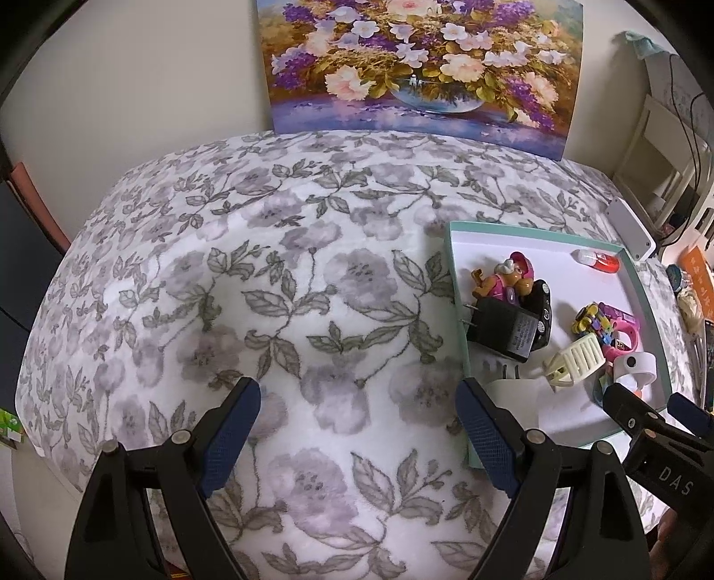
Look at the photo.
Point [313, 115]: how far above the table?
3.2 cm
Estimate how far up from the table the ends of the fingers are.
8.7 cm
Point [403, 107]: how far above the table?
4.8 cm
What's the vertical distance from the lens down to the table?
21.8 cm
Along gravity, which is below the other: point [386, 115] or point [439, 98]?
point [386, 115]
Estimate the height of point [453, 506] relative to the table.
0.0 cm
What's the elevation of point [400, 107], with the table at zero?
4.8 cm
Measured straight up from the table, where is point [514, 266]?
3.5 cm
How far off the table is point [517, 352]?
3.3 cm
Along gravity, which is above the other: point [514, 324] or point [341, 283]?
point [514, 324]
